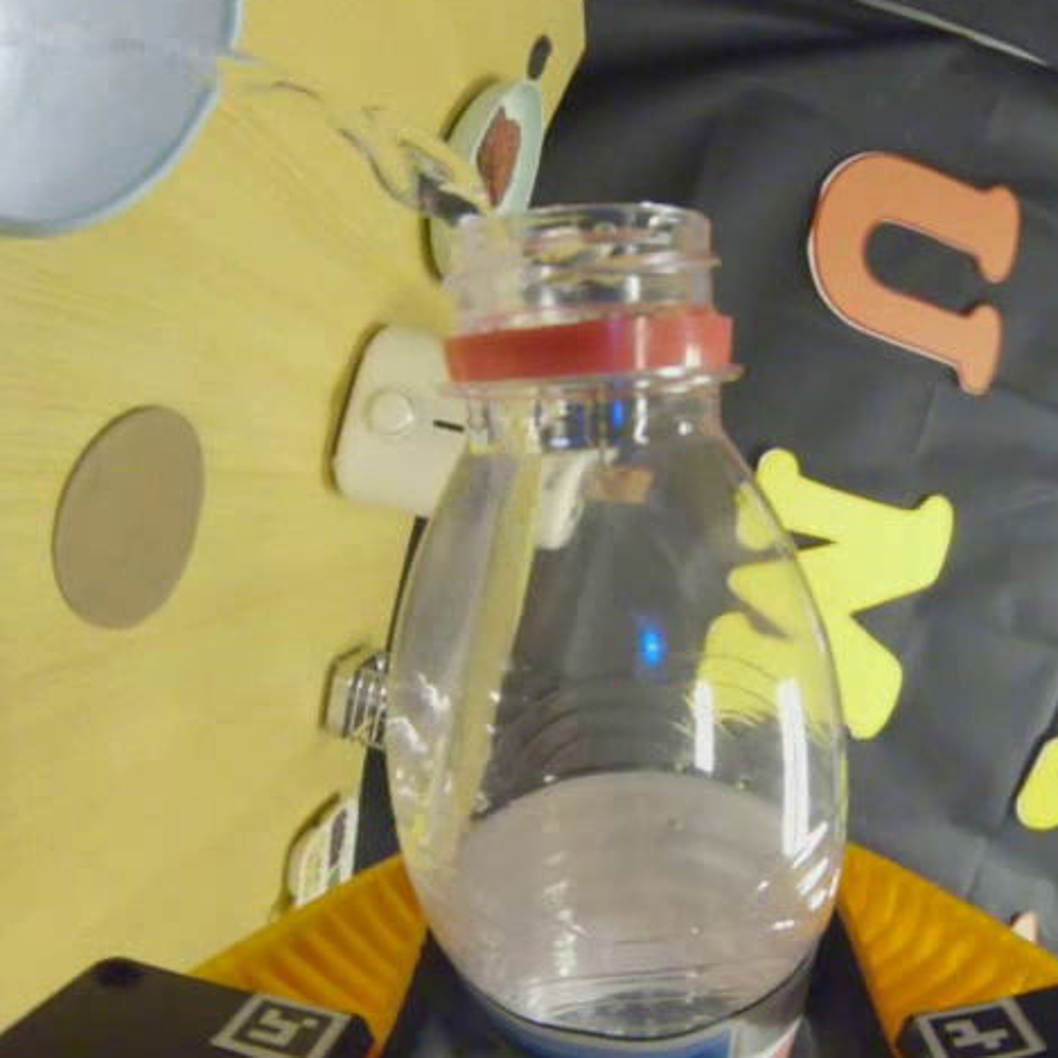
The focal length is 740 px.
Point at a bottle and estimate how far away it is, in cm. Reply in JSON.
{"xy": [607, 691], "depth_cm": 8.1}
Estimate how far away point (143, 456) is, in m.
0.283
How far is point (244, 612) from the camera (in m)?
0.426
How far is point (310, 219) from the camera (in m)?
0.365
